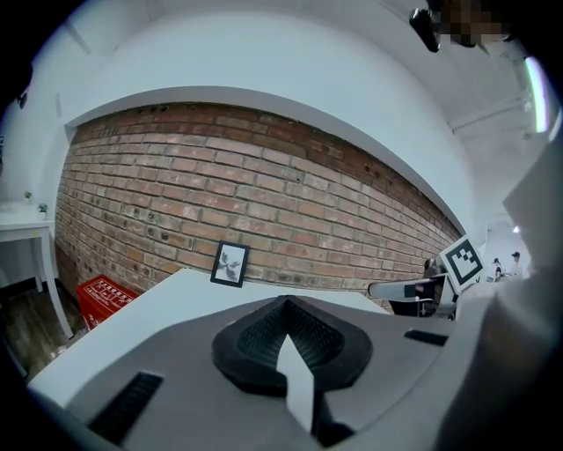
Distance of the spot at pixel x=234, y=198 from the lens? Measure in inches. About 18.5 in
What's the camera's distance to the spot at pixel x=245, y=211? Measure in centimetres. About 47.8 cm
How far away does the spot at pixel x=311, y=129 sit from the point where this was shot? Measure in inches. About 20.2 in
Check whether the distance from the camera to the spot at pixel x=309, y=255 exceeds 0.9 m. Nope
